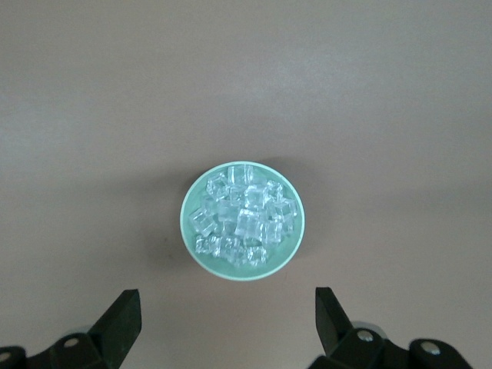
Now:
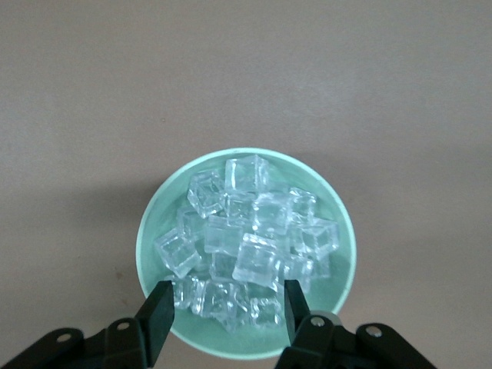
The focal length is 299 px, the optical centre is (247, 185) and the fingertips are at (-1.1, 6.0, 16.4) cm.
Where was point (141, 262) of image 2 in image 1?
[183, 228]
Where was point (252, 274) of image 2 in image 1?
[246, 232]
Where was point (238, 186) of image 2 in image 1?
[236, 182]
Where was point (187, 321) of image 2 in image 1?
[211, 261]
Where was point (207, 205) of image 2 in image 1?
[219, 194]
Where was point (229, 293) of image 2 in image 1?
[234, 244]
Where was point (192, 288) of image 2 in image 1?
[213, 242]
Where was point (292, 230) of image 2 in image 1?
[269, 206]
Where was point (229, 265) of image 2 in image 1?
[233, 228]
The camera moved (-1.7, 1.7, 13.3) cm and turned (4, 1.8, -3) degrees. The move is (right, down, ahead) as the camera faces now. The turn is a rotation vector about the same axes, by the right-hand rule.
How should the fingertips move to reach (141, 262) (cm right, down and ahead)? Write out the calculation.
In image 1: (183, 228)
Lens distortion: small
Corrected for the turn = (183, 228) rotated by (-4, -1.8, 3) degrees = (169, 246)
Shift in x = 169 - 141 = 28 px
Pixels from centre = 169 - 247 = -78 px
Depth = (focal length * move right - pixels from centre * move ahead) / shift = (299 * (-1.7) - (-78) * 13.3) / 28 = (-508.3 - (-1037.4)) / 28 = 529.1 / 28 = 18.9 cm
Right of the camera = (x - centre x) * depth / focal length = (141 - 247) * 18.9 / 299 = -6.7 cm
Down from the camera = (y - centre y) * depth / focal length = (262 - 185) * 18.9 / 299 = 4.9 cm
Offset = (right, down, depth) - fingertips = (-6.7, 4.9, 18.9) - (-1.1, 6.0, 16.4) = (-5.6, -1.1, 2.5) cm
Between the fingers? no
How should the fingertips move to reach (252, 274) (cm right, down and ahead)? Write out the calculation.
In image 1: (246, 232)
Lens distortion: small
Corrected for the turn = (246, 232) rotated by (-4, -1.8, 3) degrees = (233, 253)
Shift in y = 253 - 274 = -21 px
Pixels from centre = 253 - 185 = 68 px
Depth = (focal length * move down - pixels from centre * move ahead) / shift = (299 * 1.7 - 68 * 13.3) / (-21) = (508.3 - 904.4) / (-21) = -396.1 / (-21) = 18.9 cm
Right of the camera = (x - centre x) * depth / focal length = (252 - 247) * 18.9 / 299 = 0.3 cm
Down from the camera = (y - centre y) * depth / focal length = (274 - 185) * 18.9 / 299 = 5.6 cm
Offset = (right, down, depth) - fingertips = (0.3, 5.6, 18.9) - (-1.1, 6.0, 16.4) = (1.4, -0.4, 2.5) cm
Between the fingers? no
